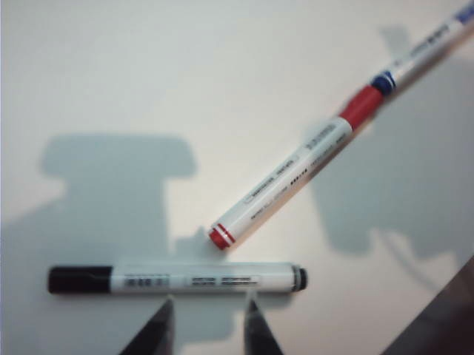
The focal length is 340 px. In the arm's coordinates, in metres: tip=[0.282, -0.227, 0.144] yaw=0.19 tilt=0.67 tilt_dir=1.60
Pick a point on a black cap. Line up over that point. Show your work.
Black cap: pixel (67, 279)
Going straight down, the gripper lands at: (203, 270)
Gap right in the image ≈ -0.072 m
Gap up in the image ≈ -0.003 m
Image right, in the arm's axes = (cos(yaw), sin(yaw)) = (cos(0.19), sin(0.19)) = (0.982, 0.189)
Image up, in the arm's axes = (-sin(yaw), cos(yaw)) = (-0.189, 0.982)
Move = gap right × image right + gap up × image up = -0.072 × (0.982, 0.189) + (-0.003) × (-0.189, 0.982) = (-0.070, -0.017) m
New position = tip + move = (0.282, -0.227) + (-0.070, -0.017) = (0.212, -0.244) m
Distance to move = √((-0.070)² + (-0.017)²) = 0.072 m
Already lined up (within 0.02 m)? 0.072 ≥ 0.02, so no
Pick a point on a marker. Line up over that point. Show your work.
Marker: pixel (335, 133)
Going straight down, the gripper lands at: (203, 270)
Gap right in the image ≈ 0.080 m
Gap up in the image ≈ 0.086 m
Image right, in the arm's axes = (cos(yaw), sin(yaw)) = (cos(0.19), sin(0.19)) = (0.982, 0.189)
Image up, in the arm's axes = (-sin(yaw), cos(yaw)) = (-0.189, 0.982)
Move = gap right × image right + gap up × image up = 0.080 × (0.982, 0.189) + 0.086 × (-0.189, 0.982) = (0.062, 0.100) m
New position = tip + move = (0.282, -0.227) + (0.062, 0.100) = (0.344, -0.127) m
Distance to move = √(0.062² + 0.100²) = 0.118 m
Already lined up (within 0.02 m)? 0.118 ≥ 0.02, so no
